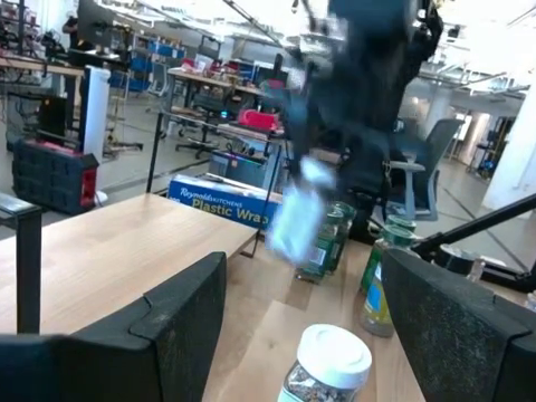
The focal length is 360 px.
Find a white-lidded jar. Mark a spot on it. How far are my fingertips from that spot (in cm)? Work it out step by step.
Where the fingertips would meet: at (300, 267), depth: about 11.0 cm
White-lidded jar: at (327, 375), depth: about 20.9 cm
Ahead = object depth - fingertip depth = 20.9 - 11.0 = 9.9 cm
Right of the fingertips: about 2.5 cm
Down from the fingertips: about 8.1 cm
Total distance = sqrt(ahead^2 + right^2 + down^2) = sqrt(9.9^2 + 2.5^2 + 8.1^2) = 13.0 cm
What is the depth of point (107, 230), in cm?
43.7
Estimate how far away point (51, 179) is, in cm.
226.9
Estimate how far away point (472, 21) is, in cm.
404.9
